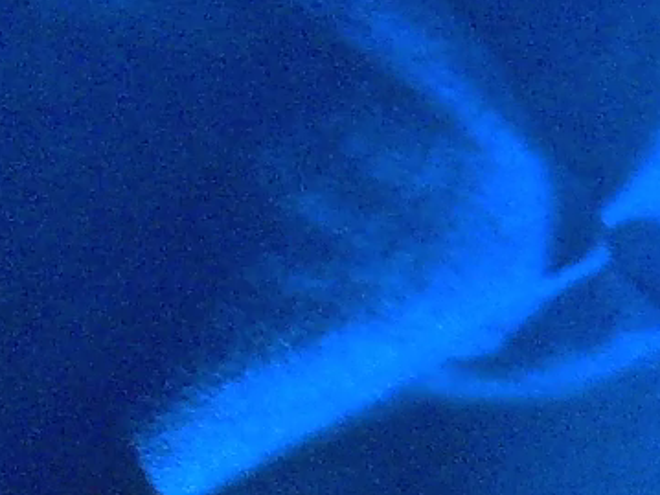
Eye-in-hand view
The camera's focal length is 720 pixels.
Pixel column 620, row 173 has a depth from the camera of 10.0cm.
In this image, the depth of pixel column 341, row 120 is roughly 8.6cm.
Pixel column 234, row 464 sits 8.8cm from the camera.
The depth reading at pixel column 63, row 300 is 7.9cm.
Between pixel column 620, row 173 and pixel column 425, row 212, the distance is 3.1cm.
